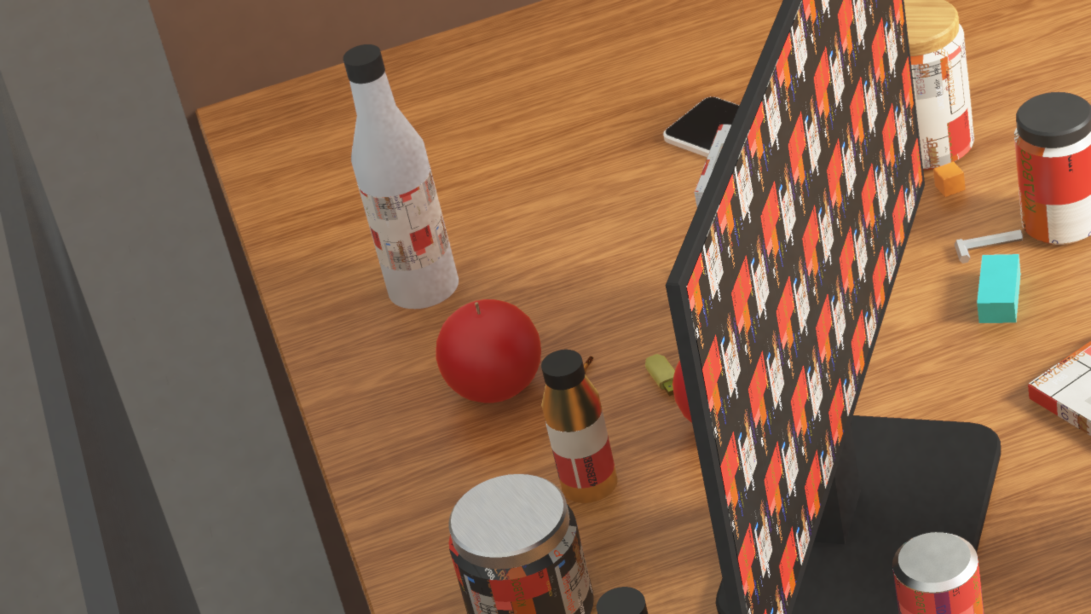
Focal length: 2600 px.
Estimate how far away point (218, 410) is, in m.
3.335
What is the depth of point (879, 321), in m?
1.851
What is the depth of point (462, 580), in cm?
178.9
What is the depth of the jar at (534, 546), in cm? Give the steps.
Physical size ≈ 8.9 cm
Endpoints: (454, 566), (580, 536)
Apparent size = √((580 − 454)² + (566 − 536)²) = 130 px
Depth = focal length × physical size ÷ apparent size = 2600 × 8.9 ÷ 130 = 178.0 cm
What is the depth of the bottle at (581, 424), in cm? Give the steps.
Physical size ≈ 4.1 cm
Endpoints: (548, 432), (603, 419)
Apparent size = √((603 − 548)² + (432 − 419)²) = 57 px
Depth = focal length × physical size ÷ apparent size = 2600 × 4.1 ÷ 57 = 187.0 cm
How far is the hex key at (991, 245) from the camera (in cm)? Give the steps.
Physical size ≈ 5.5 cm
Endpoints: (956, 252), (1022, 239)
Apparent size = √((1022 − 956)² + (252 − 239)²) = 67 px
Depth = focal length × physical size ÷ apparent size = 2600 × 5.5 ÷ 67 = 213.4 cm
